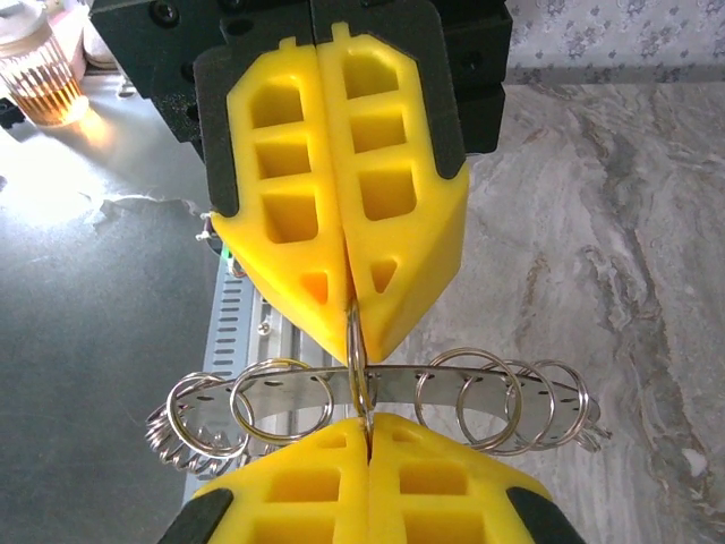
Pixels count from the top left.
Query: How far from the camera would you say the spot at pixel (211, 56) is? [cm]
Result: 9.3 centimeters.
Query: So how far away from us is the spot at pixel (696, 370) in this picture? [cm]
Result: 41.0 centimeters.
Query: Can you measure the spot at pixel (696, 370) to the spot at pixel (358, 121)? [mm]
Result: 465 millimeters.
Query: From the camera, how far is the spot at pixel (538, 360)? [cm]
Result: 41.3 centimeters.
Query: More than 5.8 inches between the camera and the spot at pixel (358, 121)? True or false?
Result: False.
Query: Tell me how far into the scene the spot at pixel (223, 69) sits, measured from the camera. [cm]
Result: 9.2 centimeters.
